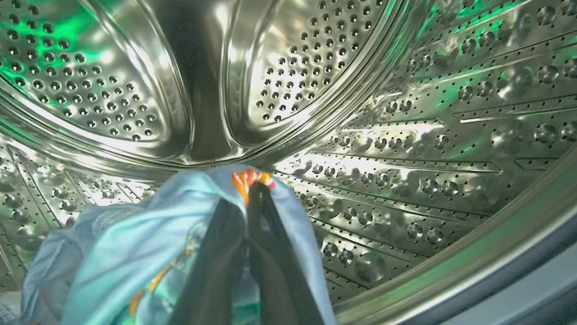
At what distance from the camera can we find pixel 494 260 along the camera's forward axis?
0.149 meters

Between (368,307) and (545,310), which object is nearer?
(545,310)

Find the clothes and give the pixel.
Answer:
[130,252]

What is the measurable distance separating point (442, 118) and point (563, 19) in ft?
0.339

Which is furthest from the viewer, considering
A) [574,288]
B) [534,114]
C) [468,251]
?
[534,114]

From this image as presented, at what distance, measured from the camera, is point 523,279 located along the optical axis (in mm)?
137

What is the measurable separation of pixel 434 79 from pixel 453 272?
0.630 ft

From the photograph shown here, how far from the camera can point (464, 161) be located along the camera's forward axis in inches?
10.04

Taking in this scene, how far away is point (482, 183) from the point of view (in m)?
0.242

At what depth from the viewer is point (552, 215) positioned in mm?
137

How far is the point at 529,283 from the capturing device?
13.4cm

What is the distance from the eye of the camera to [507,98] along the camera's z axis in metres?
0.242

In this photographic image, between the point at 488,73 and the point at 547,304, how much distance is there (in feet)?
0.626

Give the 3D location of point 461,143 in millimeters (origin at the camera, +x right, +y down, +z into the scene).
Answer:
(140, -16, 262)

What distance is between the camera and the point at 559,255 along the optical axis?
0.131 m

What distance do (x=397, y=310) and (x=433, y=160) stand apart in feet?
0.483

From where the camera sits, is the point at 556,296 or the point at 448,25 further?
the point at 448,25

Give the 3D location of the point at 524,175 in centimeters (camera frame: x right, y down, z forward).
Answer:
(16.0, 0.8, 22.2)
